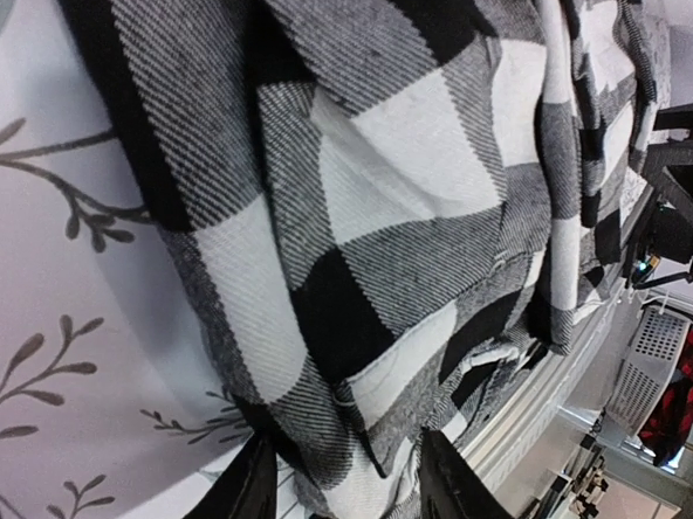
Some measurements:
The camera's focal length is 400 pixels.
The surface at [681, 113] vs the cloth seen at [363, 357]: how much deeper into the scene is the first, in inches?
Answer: 3.2 inches
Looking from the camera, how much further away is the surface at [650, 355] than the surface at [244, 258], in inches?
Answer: 20.6 inches
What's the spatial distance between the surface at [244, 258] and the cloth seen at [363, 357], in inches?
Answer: 1.6 inches
